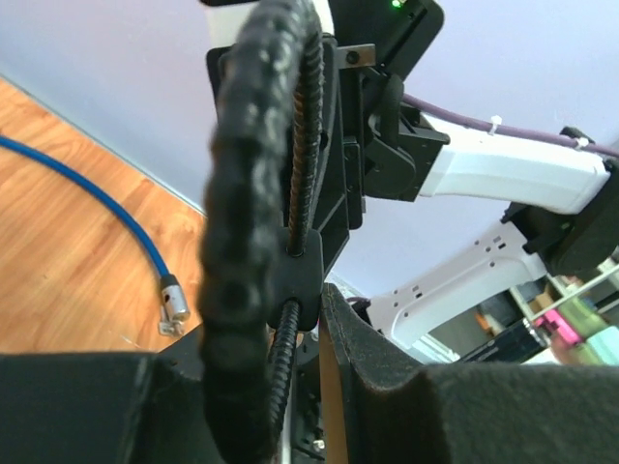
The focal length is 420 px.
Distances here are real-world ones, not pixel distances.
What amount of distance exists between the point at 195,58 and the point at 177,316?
0.402 metres

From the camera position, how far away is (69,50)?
2.079 ft

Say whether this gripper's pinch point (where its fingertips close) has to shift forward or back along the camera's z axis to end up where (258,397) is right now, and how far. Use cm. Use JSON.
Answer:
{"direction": "back", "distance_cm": 9.7}

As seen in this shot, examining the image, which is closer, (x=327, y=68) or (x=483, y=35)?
(x=327, y=68)

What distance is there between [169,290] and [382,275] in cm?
49.9

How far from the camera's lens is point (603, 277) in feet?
13.698

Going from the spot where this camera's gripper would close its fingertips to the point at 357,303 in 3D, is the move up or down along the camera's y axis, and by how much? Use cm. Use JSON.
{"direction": "down", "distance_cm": 7.2}

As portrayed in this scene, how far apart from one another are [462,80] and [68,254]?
613 millimetres

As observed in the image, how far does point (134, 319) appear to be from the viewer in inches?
18.06

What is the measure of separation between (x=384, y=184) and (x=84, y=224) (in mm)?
385

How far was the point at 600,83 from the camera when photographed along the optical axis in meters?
0.672

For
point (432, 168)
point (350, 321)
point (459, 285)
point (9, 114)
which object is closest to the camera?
point (350, 321)

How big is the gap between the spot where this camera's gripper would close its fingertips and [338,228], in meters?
0.081

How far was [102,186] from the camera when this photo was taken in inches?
22.32

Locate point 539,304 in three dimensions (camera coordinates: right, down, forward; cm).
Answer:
(248.7, 79.4, 457.4)

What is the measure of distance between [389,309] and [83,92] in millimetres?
589

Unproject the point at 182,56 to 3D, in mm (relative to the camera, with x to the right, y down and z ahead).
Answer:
(-198, -272, 642)

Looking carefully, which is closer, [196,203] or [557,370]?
[557,370]

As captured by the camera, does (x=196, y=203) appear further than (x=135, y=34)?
Yes

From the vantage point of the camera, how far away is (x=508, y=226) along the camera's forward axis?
1.514ft

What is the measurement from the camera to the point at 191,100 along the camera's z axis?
26.67 inches

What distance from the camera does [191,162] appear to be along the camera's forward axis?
73.6cm

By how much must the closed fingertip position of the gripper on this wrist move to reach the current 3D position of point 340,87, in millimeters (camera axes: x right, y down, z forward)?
(22, -95, 68)

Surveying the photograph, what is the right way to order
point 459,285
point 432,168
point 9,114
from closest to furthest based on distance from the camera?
point 432,168, point 459,285, point 9,114

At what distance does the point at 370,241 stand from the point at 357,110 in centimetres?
62.3

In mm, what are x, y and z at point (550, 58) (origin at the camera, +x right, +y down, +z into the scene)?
(370, -266, 650)

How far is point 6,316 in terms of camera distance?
0.364m
